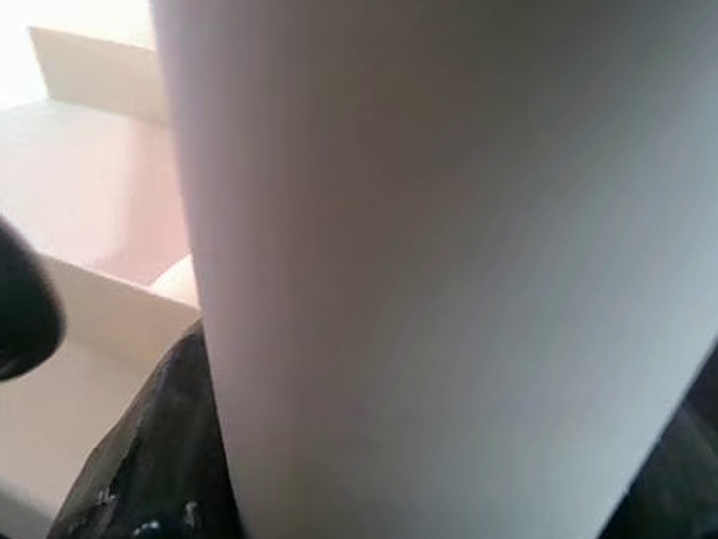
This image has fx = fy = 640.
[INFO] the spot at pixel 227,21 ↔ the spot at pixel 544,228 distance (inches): 1
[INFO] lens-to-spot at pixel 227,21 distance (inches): 2
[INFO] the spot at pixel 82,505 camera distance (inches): 2
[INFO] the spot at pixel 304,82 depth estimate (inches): 2
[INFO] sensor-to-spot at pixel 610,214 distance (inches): 2
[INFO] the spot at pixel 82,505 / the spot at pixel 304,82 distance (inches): 2
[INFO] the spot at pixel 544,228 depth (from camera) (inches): 2
